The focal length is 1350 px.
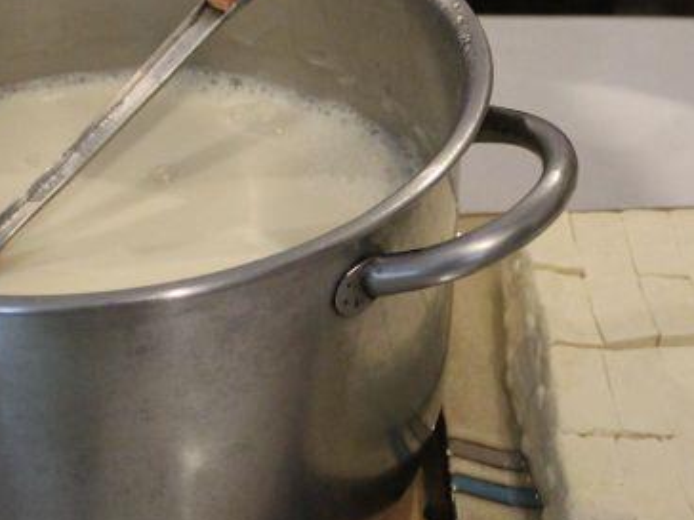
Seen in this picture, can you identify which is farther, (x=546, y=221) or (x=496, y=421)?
(x=496, y=421)

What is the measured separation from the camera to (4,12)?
95 cm

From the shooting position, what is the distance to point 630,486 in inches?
30.0

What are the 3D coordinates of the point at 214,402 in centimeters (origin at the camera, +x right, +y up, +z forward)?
(-6, -6, 61)

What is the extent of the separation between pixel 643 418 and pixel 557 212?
0.67 ft

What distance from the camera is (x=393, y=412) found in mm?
721

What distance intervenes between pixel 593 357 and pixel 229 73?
1.23 ft

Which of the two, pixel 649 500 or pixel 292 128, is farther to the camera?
pixel 292 128

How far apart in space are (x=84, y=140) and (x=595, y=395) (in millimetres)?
350

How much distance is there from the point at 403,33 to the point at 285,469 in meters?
0.31

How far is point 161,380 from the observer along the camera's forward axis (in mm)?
591

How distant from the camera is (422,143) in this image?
3.00ft

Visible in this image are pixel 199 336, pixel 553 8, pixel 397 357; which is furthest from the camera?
pixel 553 8

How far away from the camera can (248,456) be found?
65 centimetres

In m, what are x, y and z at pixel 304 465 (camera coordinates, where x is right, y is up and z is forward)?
(-0.02, -0.10, 0.68)

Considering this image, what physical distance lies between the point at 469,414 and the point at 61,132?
1.20 feet

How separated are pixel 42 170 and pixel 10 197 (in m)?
0.04

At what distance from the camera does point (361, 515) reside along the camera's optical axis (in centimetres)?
75

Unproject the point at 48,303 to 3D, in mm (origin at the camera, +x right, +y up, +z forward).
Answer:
(-121, -18, 552)

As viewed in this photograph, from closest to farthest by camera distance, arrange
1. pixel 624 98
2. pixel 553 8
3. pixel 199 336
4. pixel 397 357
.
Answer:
pixel 199 336 → pixel 397 357 → pixel 624 98 → pixel 553 8

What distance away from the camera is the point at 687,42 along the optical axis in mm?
1382

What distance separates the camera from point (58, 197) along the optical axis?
0.89 metres
